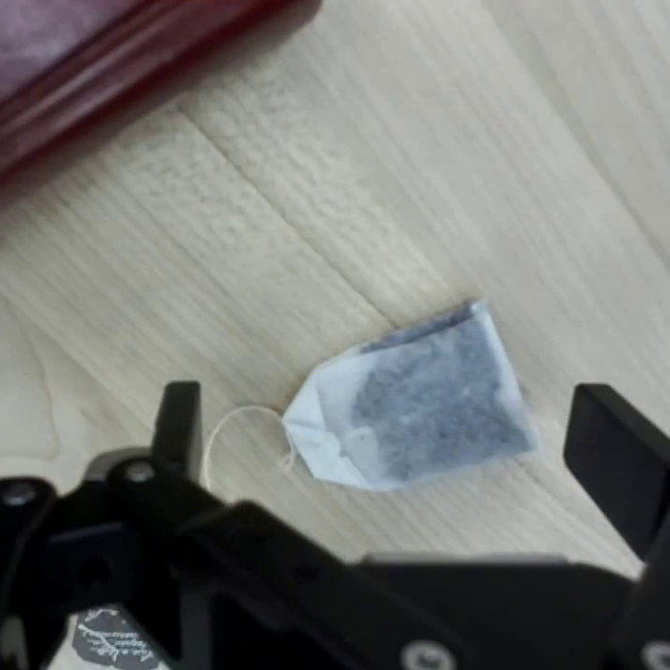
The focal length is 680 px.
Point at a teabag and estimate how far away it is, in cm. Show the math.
Location: (406, 410)
Edges: (299, 451), (513, 371)
Apparent size = √((513 - 299)² + (451 - 371)²) = 228 px
Physical size ≈ 5.9 cm
Depth = focal length × physical size / apparent size = 680 × 5.9 / 228 = 17.6 cm
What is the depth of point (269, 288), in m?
0.169
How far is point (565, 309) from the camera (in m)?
0.171
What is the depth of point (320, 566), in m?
0.086
